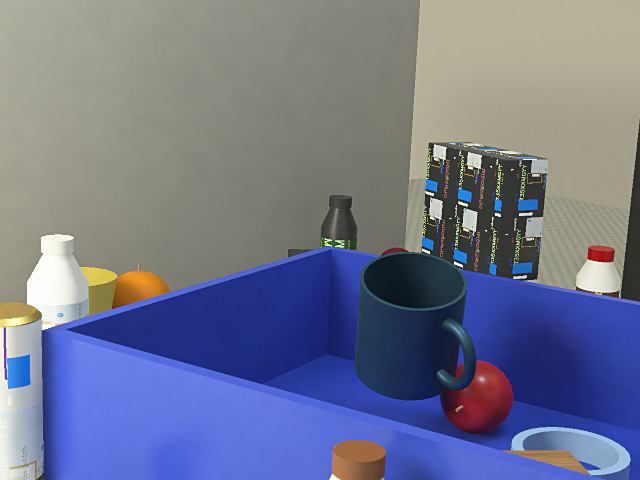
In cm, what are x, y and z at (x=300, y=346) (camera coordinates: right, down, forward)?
(-2.0, 11.1, 104.3)

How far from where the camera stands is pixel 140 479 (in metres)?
0.718

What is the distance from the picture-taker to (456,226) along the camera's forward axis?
4.053 ft

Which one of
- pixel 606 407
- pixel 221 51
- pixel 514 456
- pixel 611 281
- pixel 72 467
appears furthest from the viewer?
pixel 221 51

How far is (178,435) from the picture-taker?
691mm

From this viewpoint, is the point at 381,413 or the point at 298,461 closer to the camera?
the point at 298,461

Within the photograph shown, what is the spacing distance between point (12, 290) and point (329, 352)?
0.378 meters

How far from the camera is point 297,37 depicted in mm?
1335

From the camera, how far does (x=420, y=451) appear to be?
586mm

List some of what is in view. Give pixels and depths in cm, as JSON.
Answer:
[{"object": "mug", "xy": [412, 336], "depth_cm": 81.3}]

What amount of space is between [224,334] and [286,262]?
4.35 inches

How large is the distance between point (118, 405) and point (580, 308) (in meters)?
0.440

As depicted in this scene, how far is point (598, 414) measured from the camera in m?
0.932

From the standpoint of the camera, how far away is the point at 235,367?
3.117ft

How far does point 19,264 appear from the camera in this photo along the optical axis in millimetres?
1160

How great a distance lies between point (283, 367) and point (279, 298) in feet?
0.249

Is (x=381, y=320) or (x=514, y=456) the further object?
(x=381, y=320)

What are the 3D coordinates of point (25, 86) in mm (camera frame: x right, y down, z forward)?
(-329, -172, 1124)
